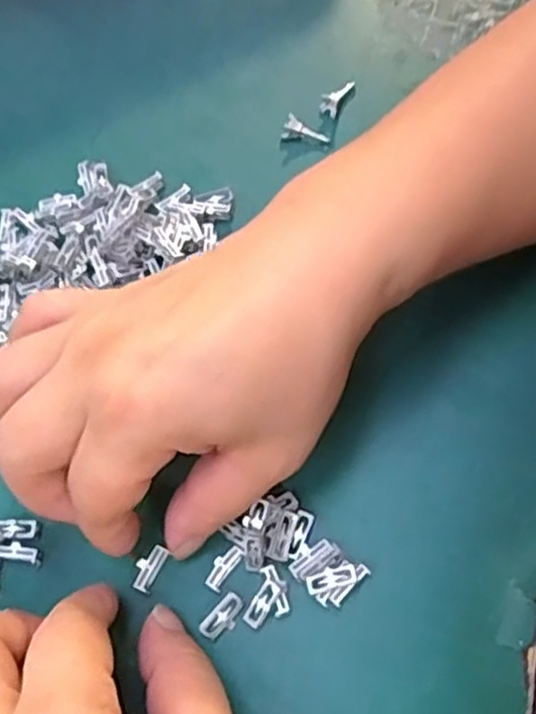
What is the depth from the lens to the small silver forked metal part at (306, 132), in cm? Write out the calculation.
Edge pixels: (287, 116), (330, 143)
True span across the line of sight ≈ 2.2 cm
Apparent span = √((330 - 287)² + (143 - 116)²) = 51 px
Focal length ≈ 710 px
Distance = focal length · true span / apparent span = 710 · 2.2 / 51 = 30.6 cm
